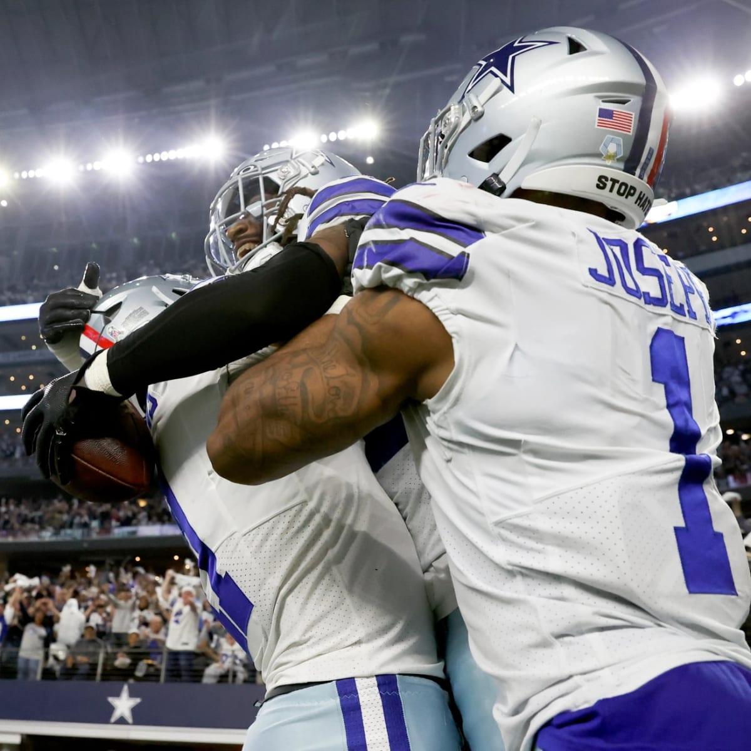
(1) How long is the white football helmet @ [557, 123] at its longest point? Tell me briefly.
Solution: About 0.33 m.
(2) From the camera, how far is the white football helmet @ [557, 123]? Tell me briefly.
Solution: Roughly 1.61 m from the viewpoint.
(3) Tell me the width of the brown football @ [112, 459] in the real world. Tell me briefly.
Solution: I'd put it at 0.15 m.
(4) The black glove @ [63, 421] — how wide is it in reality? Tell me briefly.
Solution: Probably around 0.10 m.
